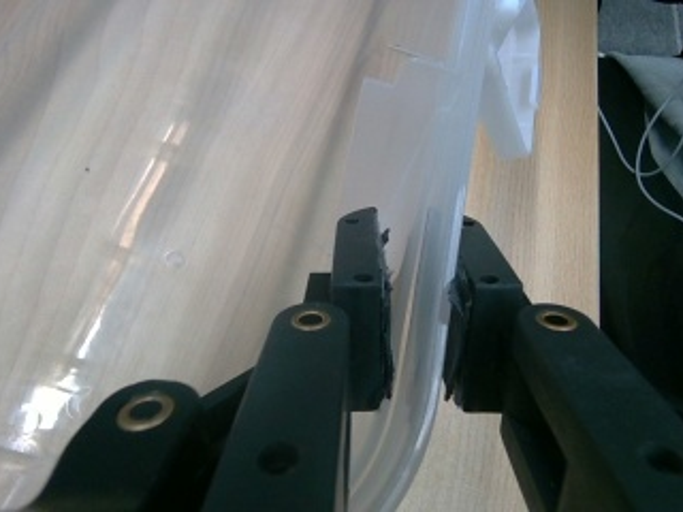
Q1. Give me the depth of the point at (438, 427). I need it in mm. Digits only.
A1. 162

Q2. From where the camera is, is the point at (77, 263) the more distant one compared to the point at (220, 84)?
A2. no

Q3. is the camera less than 500 mm away from the point at (152, 33)
A3. yes

Q4. Estimate how far from the lens the point at (346, 71) is. I need it in mm. Digits only.
A4. 225

Q5. What's the camera depth reading for the point at (287, 190)? I need it in mm. Digits only.
A5. 194

